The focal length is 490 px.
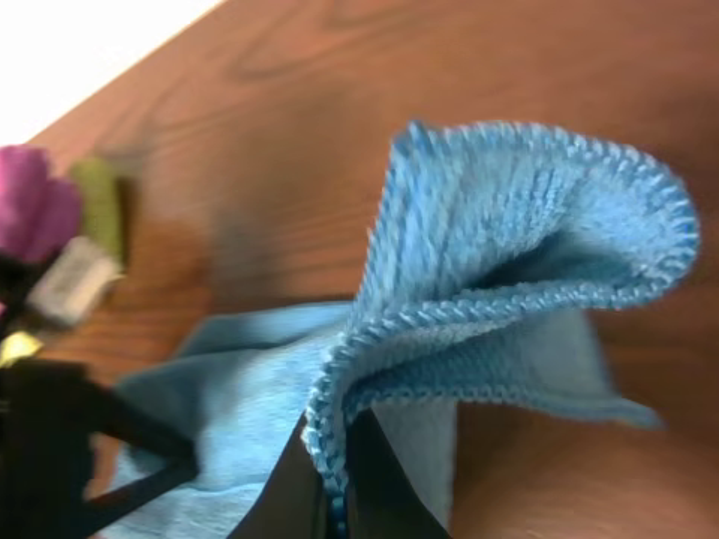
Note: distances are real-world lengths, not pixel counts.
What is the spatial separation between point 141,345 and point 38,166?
0.503 feet

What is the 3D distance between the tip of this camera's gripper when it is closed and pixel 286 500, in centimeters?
3.5

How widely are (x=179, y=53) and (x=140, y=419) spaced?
1.206 feet

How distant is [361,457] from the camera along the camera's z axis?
0.072m

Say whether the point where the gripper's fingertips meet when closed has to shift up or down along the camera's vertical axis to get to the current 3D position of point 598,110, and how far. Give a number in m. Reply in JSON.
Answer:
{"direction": "up", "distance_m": 0.099}

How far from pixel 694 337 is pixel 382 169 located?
0.152 metres

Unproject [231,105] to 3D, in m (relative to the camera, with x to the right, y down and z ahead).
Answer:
(-0.097, -0.124, 0.360)

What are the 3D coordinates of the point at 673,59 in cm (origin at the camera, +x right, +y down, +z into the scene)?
(12.0, -8.0, 19.1)

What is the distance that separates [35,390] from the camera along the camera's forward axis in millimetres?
164

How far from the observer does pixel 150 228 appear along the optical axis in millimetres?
364

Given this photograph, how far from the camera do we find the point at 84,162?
1.330ft

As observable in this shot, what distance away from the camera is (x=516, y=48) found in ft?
0.766

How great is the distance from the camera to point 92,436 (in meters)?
0.191

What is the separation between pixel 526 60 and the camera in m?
0.228

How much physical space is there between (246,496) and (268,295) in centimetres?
10.1

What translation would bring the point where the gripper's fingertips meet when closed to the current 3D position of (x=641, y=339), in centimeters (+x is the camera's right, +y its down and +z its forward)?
(9.9, -1.2, 7.0)

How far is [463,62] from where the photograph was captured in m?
0.248

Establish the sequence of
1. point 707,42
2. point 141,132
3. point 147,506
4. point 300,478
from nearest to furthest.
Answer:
point 300,478, point 707,42, point 147,506, point 141,132

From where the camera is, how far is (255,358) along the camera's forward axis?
237 millimetres

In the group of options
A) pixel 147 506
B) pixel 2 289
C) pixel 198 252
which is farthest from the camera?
pixel 198 252

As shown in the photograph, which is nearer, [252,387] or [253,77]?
[252,387]

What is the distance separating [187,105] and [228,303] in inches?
8.14

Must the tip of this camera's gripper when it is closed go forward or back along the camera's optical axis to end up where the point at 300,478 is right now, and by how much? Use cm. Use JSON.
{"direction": "back", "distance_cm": 2.9}

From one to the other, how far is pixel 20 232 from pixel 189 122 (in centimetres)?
15.1

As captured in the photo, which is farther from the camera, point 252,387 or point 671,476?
point 252,387

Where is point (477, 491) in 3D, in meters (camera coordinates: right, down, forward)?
(0.042, 0.079, 0.176)

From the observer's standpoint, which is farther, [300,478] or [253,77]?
[253,77]
